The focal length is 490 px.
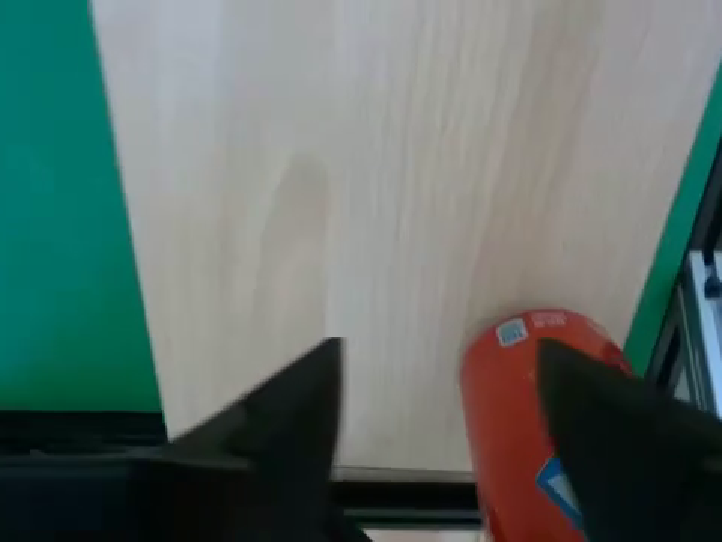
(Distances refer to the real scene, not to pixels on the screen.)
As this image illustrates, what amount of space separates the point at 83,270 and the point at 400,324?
0.14 metres

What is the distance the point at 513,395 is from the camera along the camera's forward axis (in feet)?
0.51

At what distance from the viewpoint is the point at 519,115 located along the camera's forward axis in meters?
0.15

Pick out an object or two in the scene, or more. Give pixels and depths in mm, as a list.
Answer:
- can (513, 407): 152 mm

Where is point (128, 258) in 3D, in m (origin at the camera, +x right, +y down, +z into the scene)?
(-0.100, -0.005, 0.218)

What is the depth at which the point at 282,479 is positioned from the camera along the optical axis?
0.221 ft

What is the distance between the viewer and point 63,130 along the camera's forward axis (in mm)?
196

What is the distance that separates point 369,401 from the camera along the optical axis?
7.75 inches

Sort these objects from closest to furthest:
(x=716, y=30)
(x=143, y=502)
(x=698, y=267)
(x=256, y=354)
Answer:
1. (x=143, y=502)
2. (x=716, y=30)
3. (x=256, y=354)
4. (x=698, y=267)

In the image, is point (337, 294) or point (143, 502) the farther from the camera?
point (337, 294)

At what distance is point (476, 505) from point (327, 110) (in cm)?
18.8

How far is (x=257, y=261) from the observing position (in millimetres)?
170

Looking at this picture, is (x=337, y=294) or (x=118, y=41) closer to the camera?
(x=118, y=41)

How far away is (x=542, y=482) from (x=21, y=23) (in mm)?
230

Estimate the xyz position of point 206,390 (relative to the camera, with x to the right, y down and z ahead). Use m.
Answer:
(-0.060, 0.047, 0.195)

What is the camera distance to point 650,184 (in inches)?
6.11

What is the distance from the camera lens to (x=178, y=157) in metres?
0.15

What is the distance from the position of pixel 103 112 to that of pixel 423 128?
0.13 m
